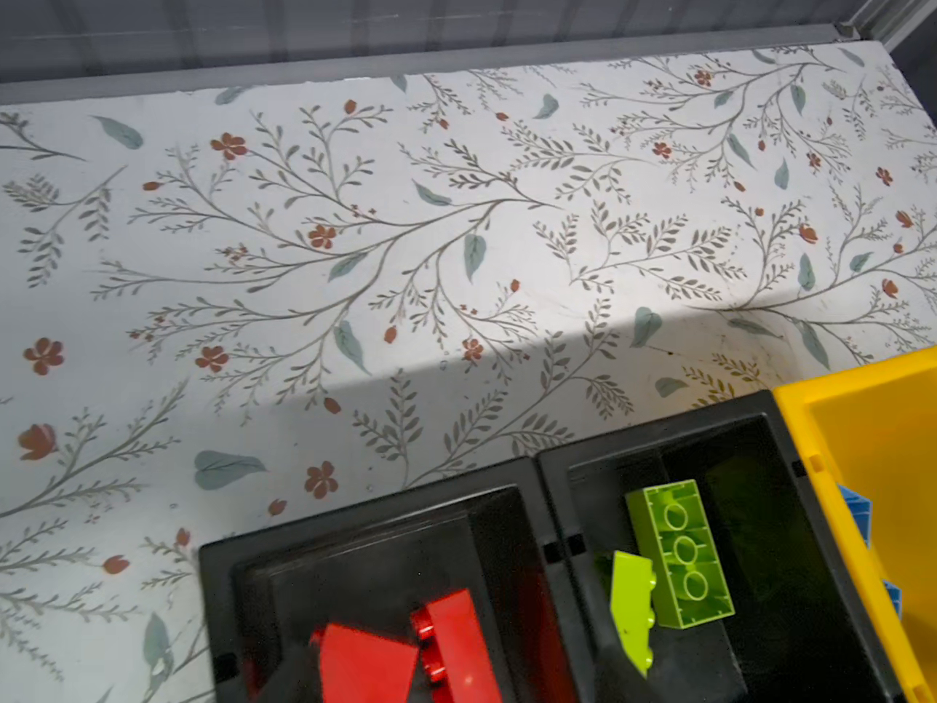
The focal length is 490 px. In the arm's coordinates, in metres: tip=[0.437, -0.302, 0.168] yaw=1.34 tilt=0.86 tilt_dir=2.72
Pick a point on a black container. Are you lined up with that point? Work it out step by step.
Black container: pixel (214, 602)
Spot straight below the gripper: (394, 636)
Gap right in the picture ≈ -0.059 m
Gap up in the picture ≈ 0.012 m
Picture right, in the arm's axes = (cos(yaw), sin(yaw)) = (cos(1.34), sin(1.34)) = (0.229, 0.973)
Picture up, in the arm's axes = (-sin(yaw), cos(yaw)) = (-0.973, 0.229)
Move = gap right × picture right + gap up × picture up = -0.059 × (0.229, 0.973) + 0.012 × (-0.973, 0.229) = (-0.025, -0.055) m
Target = tip + move = (0.437, -0.302) + (-0.025, -0.055) = (0.412, -0.357) m
Distance to move = √((-0.025)² + (-0.055)²) = 0.060 m
Lined up (within 0.02 m)? 0.060 ≥ 0.02, so no
